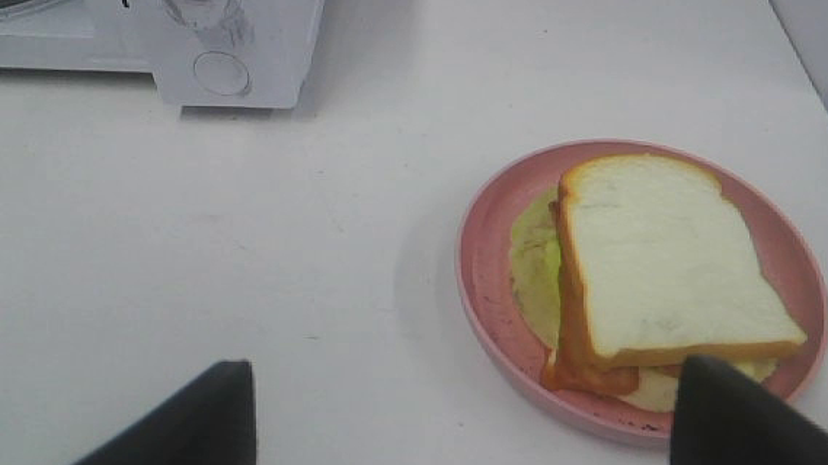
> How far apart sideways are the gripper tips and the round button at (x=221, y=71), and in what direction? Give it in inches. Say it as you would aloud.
left six inches
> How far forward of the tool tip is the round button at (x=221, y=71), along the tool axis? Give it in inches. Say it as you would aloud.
sixteen inches
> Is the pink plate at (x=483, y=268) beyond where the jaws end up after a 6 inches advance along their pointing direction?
yep
